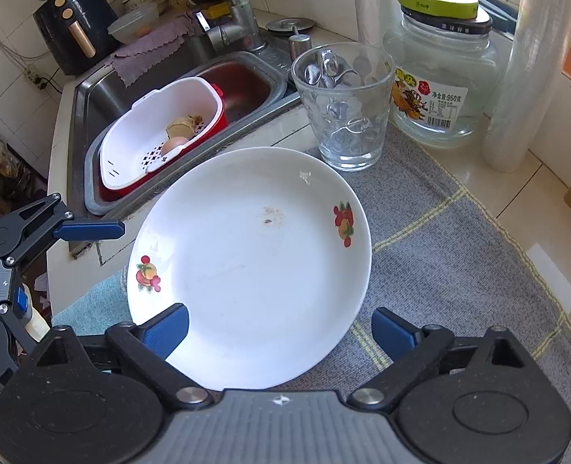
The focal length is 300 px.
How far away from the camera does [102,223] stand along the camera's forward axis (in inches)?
7.66

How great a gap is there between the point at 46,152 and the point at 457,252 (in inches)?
77.94

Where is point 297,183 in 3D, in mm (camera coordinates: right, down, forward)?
(9, -37, 227)

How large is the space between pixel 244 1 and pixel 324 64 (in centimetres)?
27.7

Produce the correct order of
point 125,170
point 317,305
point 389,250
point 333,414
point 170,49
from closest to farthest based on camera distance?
point 333,414 → point 317,305 → point 389,250 → point 125,170 → point 170,49

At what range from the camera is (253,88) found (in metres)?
0.401

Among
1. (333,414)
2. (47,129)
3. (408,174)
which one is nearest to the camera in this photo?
(333,414)

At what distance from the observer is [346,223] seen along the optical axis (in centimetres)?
19.7

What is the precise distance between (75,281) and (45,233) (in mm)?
143

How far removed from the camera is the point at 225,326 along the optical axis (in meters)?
0.208

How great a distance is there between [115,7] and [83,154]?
74.2 cm

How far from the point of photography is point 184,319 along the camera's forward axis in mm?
121

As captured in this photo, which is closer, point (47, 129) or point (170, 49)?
point (170, 49)

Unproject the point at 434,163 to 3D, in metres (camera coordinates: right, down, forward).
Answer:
(0.138, -0.064, 0.250)

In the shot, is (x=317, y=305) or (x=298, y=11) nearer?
(x=317, y=305)

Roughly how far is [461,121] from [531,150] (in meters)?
0.109

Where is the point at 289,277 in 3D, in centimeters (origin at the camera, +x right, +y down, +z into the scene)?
(0.3, 3.3, 21.3)

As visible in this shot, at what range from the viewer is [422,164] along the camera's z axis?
252mm

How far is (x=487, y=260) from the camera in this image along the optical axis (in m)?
0.197

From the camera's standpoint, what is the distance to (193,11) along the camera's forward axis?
62.0 centimetres

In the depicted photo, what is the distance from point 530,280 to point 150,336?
0.260 m

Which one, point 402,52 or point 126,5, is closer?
point 402,52

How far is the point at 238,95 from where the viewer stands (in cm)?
42.4
